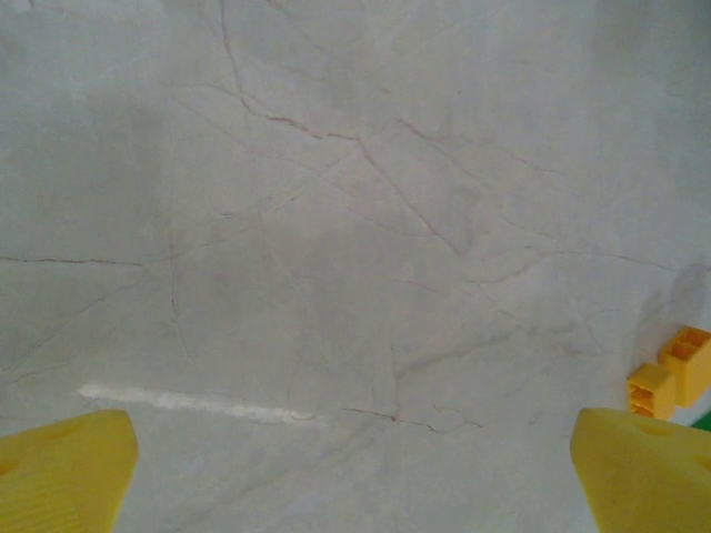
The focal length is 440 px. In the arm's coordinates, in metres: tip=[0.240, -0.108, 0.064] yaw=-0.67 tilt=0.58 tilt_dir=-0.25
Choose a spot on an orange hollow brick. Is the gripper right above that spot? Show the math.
Orange hollow brick: pixel (650, 385)
Going straight down, the gripper lands at: (269, 351)
Offset right in the image: about 0.213 m
Offset up in the image: about -0.064 m
Image right, in the arm's axes = (cos(yaw), sin(yaw)) = (cos(-0.67), sin(-0.67)) = (0.784, -0.621)
Image up, in the arm's axes = (-sin(yaw), cos(yaw)) = (0.621, 0.784)
Move = offset right * image right + offset up * image up = 0.213 * (0.784, -0.621) + (-0.064) * (0.621, 0.784) = (0.127, -0.182) m
Target = tip + move = (0.240, -0.108) + (0.127, -0.182) = (0.367, -0.290) m
Distance to move = sqrt(0.127^2 + (-0.182)^2) = 0.222 m
Lined up (within 0.02 m)? 0.222 >= 0.02, so no
